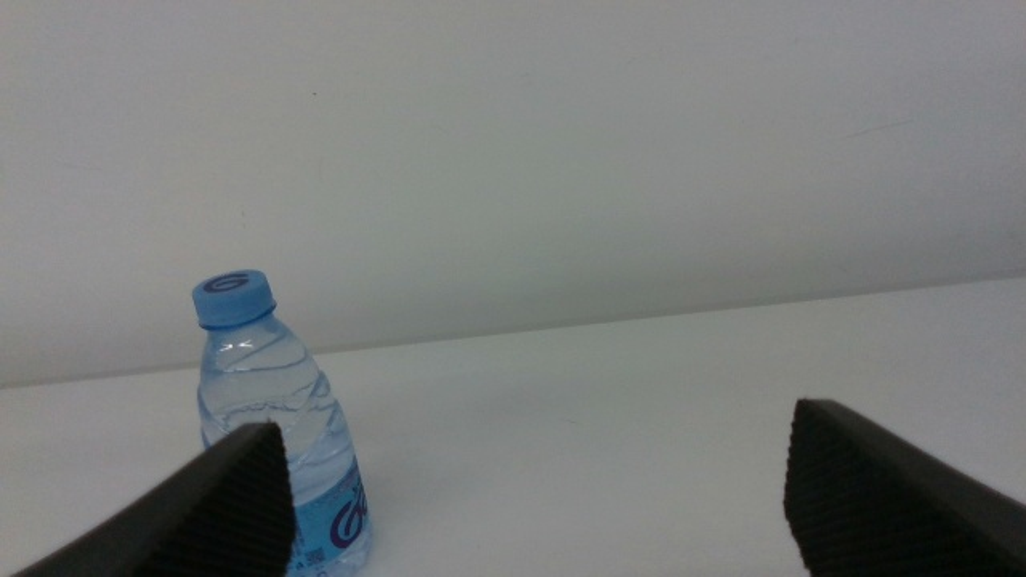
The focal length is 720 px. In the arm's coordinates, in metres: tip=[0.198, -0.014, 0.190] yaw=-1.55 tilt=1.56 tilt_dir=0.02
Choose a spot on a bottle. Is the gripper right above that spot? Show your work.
Bottle: at (265, 385)
Going straight down, the gripper lands: below the image
Offset right in the image ≈ -0.122 m
Offset up in the image ≈ 0.189 m
Image right, in the arm's axes = (cos(yaw), sin(yaw)) = (cos(-1.55), sin(-1.55)) = (0.021, -1.000)
Image up, in the arm's axes = (-sin(yaw), cos(yaw)) = (1.000, 0.021)
Move = offset right × image right + offset up × image up = -0.122 × (0.021, -1.000) + 0.189 × (1.000, 0.021) = (0.186, 0.126) m
New position = tip + move = (0.198, -0.014) + (0.186, 0.126) = (0.384, 0.112) m
Distance to move = √(0.186² + 0.126²) = 0.225 m
Lined up (within 0.02 m)? 0.225 ≥ 0.02, so no
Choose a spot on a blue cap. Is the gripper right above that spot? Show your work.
Blue cap: at (233, 298)
Going straight down, the gripper lands: below the image
Offset right in the image ≈ -0.134 m
Offset up in the image ≈ 0.202 m
Image right, in the arm's axes = (cos(yaw), sin(yaw)) = (cos(-1.55), sin(-1.55)) = (0.021, -1.000)
Image up, in the arm's axes = (-sin(yaw), cos(yaw)) = (1.000, 0.021)
Move = offset right × image right + offset up × image up = -0.134 × (0.021, -1.000) + 0.202 × (1.000, 0.021) = (0.199, 0.138) m
New position = tip + move = (0.198, -0.014) + (0.199, 0.138) = (0.397, 0.124) m
Distance to move = √(0.199² + 0.138²) = 0.242 m
Lined up (within 0.02 m)? 0.242 ≥ 0.02, so no
